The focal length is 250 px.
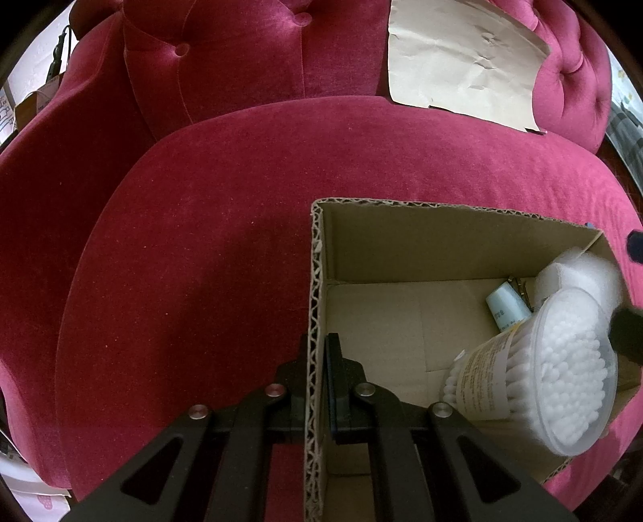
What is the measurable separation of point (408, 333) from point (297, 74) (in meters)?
0.361

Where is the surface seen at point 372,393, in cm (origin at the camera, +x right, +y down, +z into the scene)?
(1.8, 3.9, 7.5)

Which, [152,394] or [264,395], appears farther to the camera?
[152,394]

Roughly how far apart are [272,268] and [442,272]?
10.5cm

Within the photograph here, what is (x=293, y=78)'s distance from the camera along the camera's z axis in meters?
0.274

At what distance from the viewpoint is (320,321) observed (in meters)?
0.080

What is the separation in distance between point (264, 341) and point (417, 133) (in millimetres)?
255

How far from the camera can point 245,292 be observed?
150 mm

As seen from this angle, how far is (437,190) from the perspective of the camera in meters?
0.183

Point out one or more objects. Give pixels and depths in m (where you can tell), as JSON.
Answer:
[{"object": "open cardboard box", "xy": [441, 249], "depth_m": 0.115}, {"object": "charger", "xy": [579, 272]}]

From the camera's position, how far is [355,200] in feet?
0.296

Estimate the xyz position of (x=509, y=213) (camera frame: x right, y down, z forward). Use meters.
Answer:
(0.088, -0.029, 0.087)

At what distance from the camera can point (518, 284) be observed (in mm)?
134

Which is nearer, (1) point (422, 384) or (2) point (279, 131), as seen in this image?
(1) point (422, 384)

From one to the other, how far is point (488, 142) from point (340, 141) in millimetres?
187

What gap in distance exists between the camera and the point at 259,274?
15.6cm

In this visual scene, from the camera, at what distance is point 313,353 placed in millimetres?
76

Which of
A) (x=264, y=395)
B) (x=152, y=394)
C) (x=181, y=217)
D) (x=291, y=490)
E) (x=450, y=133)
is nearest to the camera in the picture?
(x=264, y=395)
